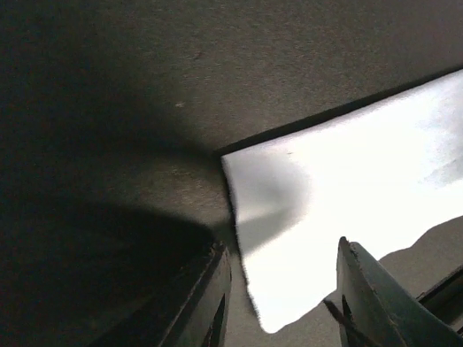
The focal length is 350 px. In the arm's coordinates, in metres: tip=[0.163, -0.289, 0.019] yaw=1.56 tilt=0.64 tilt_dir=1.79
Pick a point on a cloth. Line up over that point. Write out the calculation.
Cloth: pixel (392, 169)
Where the gripper would land: (262, 239)
Offset right in the picture ≈ 0.057 m
Offset up in the picture ≈ 0.010 m
Picture right, in the arm's axes = (cos(yaw), sin(yaw)) = (cos(1.56), sin(1.56)) = (0.011, 1.000)
Picture up, in the arm's axes = (-sin(yaw), cos(yaw)) = (-1.000, 0.011)
Move = offset right * picture right + offset up * picture up = 0.057 * (0.011, 1.000) + 0.010 * (-1.000, 0.011) = (-0.009, 0.057) m
Goal = tip + move = (0.163, -0.289) + (-0.009, 0.057) = (0.154, -0.232) m
Distance to move = sqrt((-0.009)^2 + 0.057^2) = 0.058 m
Lined up before moving (within 0.02 m)? 0.058 >= 0.02, so no
